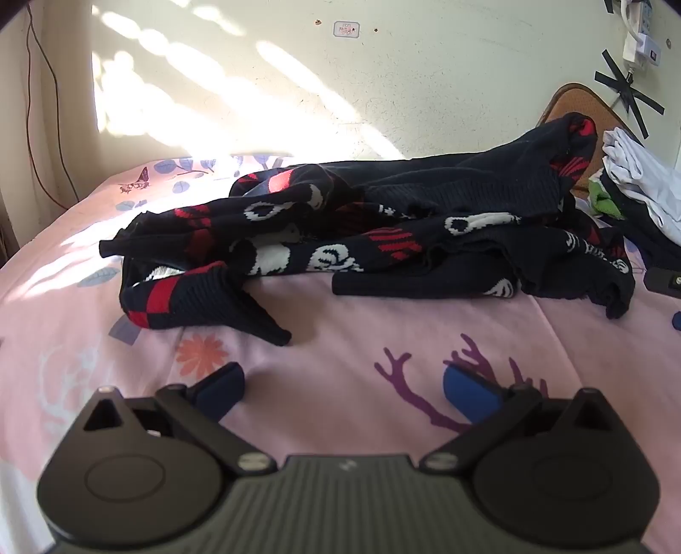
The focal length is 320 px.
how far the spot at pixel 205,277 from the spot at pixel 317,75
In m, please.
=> 0.369
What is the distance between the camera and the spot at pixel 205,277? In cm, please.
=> 15.6
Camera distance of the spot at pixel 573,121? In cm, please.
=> 19.4
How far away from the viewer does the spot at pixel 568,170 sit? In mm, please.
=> 203
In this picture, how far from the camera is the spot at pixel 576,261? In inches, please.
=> 8.8
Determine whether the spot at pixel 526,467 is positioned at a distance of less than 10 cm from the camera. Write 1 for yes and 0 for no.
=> 1
